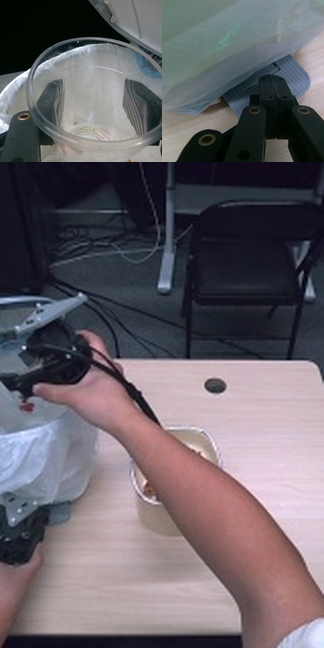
Which has the lower depth value, the overhanging bag at x=200, y=43 or the spot at pixel x=273, y=98?
the overhanging bag at x=200, y=43

Which of the spot at pixel x=310, y=71 and the spot at pixel x=252, y=93 is at the greater distance from the camera?
the spot at pixel x=310, y=71

Can you measure the spot at pixel x=293, y=136 to the overhanging bag at x=200, y=43 in cm? Round it. Don't use digits.
six centimetres

